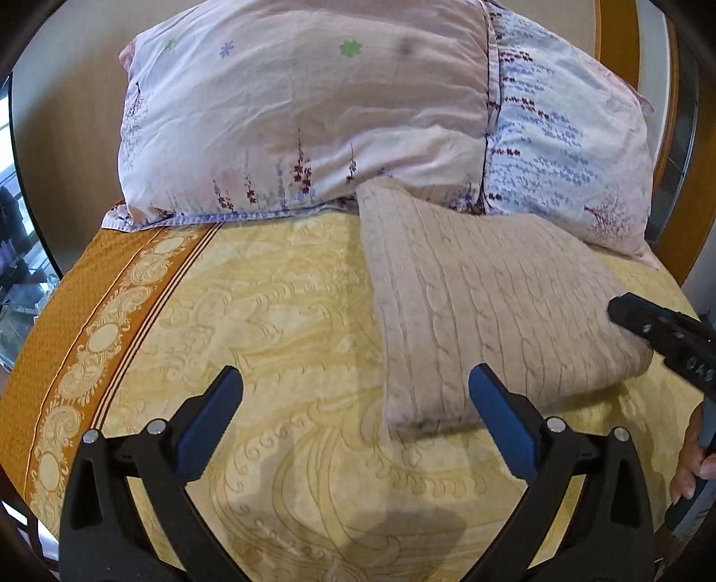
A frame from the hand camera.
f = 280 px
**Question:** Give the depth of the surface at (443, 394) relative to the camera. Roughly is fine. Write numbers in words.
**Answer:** Twelve centimetres.

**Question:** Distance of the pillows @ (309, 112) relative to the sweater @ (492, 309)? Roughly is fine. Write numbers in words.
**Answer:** Twenty-five centimetres.

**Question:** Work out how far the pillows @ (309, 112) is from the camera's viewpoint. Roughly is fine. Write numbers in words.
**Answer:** Twenty-four centimetres.

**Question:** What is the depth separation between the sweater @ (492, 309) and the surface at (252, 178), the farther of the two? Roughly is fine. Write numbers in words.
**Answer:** Twelve centimetres.

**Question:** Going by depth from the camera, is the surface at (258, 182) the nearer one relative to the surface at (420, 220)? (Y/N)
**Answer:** N.

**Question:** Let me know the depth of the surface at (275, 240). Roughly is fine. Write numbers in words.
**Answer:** Twenty-nine centimetres.

